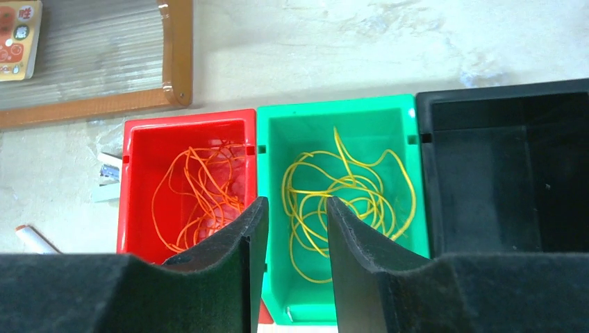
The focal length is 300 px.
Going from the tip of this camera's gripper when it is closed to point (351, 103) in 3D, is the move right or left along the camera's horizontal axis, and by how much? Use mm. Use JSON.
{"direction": "right", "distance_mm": 41}

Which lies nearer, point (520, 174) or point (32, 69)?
point (520, 174)

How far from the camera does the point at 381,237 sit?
93mm

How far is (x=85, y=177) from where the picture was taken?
1.157ft

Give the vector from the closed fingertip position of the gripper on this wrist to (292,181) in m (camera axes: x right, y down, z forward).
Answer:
(-0.006, -0.005, 0.153)

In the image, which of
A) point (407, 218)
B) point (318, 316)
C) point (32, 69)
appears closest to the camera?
point (407, 218)

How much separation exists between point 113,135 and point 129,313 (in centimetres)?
38.3

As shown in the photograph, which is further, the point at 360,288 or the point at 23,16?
the point at 23,16

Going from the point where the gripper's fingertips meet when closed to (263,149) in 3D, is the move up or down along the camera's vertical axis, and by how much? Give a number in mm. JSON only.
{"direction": "up", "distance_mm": 32}

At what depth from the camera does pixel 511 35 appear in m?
0.291

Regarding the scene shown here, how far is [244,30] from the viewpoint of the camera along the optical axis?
343 millimetres

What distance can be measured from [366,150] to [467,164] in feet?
0.306

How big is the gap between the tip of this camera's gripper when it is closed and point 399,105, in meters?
0.121

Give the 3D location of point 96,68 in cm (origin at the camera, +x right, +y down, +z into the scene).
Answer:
(-25.2, -12.8, 37.0)

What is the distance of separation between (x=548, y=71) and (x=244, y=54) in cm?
30.4

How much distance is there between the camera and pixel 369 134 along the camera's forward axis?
27.4 centimetres

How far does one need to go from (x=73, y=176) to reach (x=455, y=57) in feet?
1.458

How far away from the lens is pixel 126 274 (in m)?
0.034

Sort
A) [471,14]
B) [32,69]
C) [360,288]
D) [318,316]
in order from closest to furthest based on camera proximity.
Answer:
[360,288], [318,316], [471,14], [32,69]

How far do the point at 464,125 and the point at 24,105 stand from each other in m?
0.511

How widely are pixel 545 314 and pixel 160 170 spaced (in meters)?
0.299

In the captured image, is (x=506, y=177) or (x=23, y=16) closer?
(x=506, y=177)

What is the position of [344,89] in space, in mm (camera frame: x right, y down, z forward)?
(46, -85, 312)

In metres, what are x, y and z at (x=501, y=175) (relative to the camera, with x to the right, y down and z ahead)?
(0.183, 0.004, 0.271)

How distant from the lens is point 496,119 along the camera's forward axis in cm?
25.4

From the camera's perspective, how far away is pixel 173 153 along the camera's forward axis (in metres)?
0.286

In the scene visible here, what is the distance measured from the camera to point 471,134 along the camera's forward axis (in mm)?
280
